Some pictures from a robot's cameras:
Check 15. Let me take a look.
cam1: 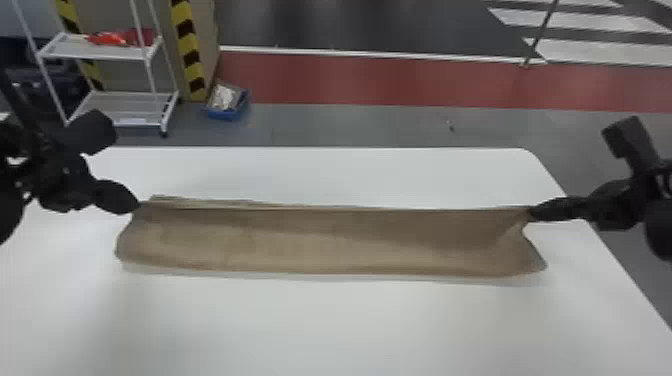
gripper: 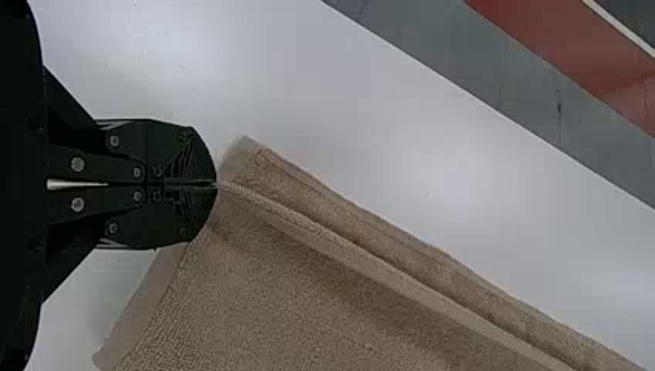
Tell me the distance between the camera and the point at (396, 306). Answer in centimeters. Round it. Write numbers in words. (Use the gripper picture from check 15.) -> Twenty-six centimetres
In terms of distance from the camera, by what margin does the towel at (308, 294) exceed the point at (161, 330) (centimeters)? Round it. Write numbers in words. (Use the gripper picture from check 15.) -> Four centimetres
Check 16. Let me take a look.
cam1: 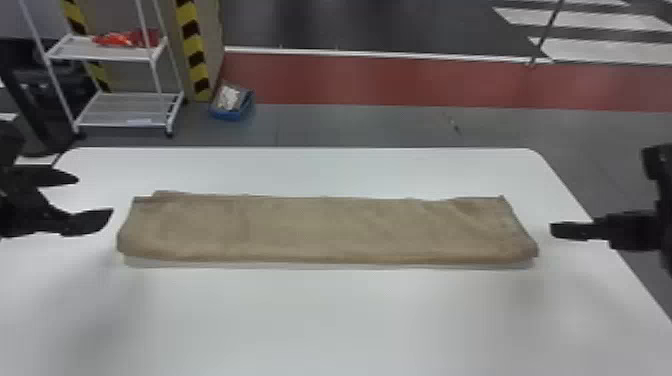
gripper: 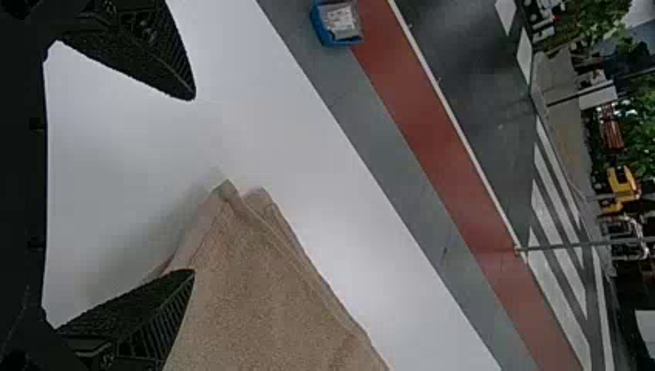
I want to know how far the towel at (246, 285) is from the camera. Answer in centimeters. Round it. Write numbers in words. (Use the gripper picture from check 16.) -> Twenty-nine centimetres
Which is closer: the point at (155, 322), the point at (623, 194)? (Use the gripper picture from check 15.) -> The point at (155, 322)
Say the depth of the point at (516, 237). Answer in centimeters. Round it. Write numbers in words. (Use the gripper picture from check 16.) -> Three hundred forty-one centimetres
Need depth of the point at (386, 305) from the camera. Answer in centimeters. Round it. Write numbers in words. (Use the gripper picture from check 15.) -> Twenty-six centimetres
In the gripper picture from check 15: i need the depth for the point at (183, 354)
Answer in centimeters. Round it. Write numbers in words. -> Twenty-one centimetres
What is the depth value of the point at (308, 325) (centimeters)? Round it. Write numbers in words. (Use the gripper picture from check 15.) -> Twenty-four centimetres
